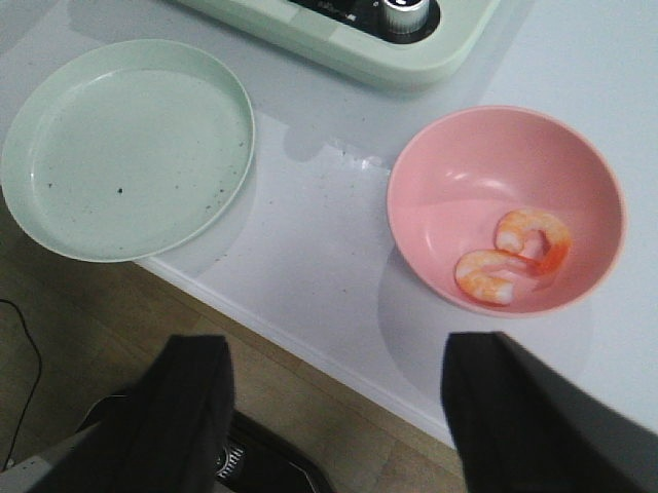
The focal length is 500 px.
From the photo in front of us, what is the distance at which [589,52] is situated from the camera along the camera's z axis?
0.399 metres

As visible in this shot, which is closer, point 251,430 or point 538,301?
point 538,301

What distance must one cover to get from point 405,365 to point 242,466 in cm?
72.4

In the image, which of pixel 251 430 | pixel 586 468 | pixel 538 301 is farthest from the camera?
pixel 251 430

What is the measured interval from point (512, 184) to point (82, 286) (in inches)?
43.83

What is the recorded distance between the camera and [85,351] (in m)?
1.142

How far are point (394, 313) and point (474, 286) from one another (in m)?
0.054

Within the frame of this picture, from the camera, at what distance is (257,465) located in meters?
0.933

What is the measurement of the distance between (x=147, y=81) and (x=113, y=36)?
0.067 meters

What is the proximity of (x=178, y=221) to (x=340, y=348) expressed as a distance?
5.69 inches

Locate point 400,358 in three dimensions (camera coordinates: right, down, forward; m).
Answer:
(0.047, 0.080, 0.324)

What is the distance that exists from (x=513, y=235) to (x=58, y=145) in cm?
34.2

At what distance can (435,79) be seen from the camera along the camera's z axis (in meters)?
0.345

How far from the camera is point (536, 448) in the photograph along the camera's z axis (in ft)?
0.261

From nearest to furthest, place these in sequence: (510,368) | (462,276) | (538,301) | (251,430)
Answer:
(510,368)
(538,301)
(462,276)
(251,430)

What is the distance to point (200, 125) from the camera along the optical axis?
0.389 meters

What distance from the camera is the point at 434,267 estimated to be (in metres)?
0.332

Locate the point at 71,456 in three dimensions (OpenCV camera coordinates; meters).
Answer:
(-0.040, 0.035, 0.080)

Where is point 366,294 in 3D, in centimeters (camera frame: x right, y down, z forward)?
(2.7, 4.0, 34.0)

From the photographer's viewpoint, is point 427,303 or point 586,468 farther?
point 427,303

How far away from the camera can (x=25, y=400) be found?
1118mm

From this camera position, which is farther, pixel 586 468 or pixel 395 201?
pixel 395 201

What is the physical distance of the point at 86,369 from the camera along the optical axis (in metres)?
1.128
